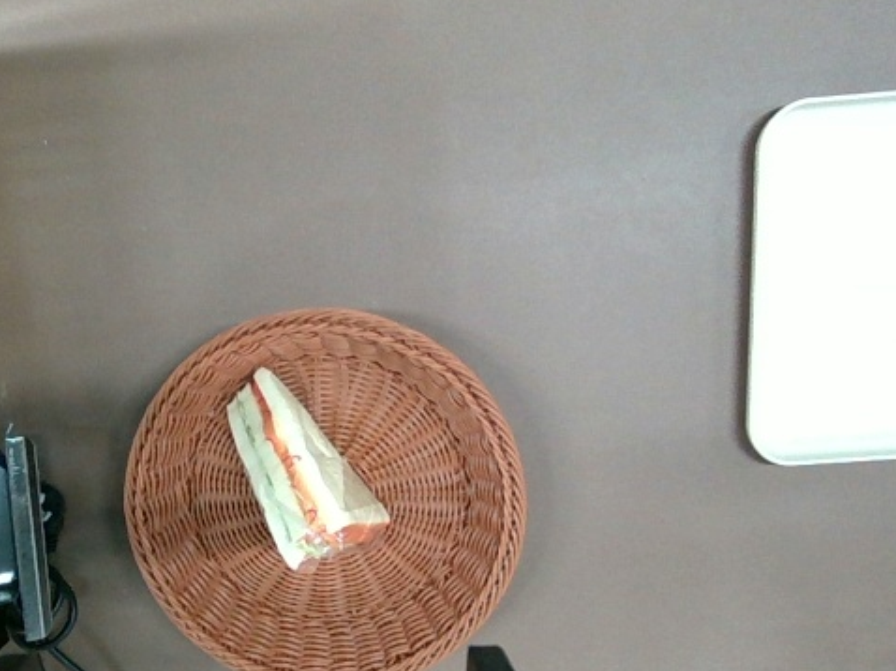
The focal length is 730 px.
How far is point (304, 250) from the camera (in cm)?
54.4
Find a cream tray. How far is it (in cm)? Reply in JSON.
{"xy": [844, 276], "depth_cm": 52.8}
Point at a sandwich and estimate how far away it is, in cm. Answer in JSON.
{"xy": [298, 473], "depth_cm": 47.6}
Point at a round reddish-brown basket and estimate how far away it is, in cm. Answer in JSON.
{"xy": [443, 576], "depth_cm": 57.2}
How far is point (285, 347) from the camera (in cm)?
52.9
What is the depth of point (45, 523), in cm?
56.7
